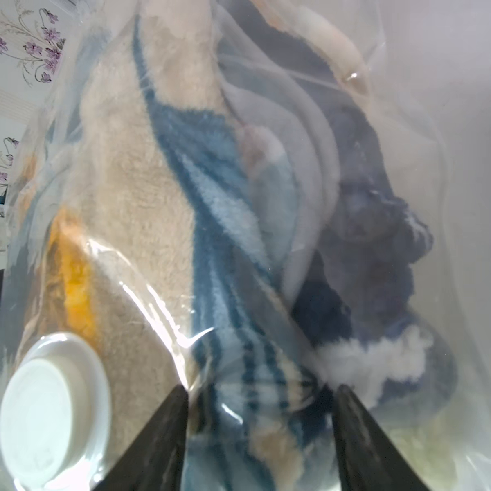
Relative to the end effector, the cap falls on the left.
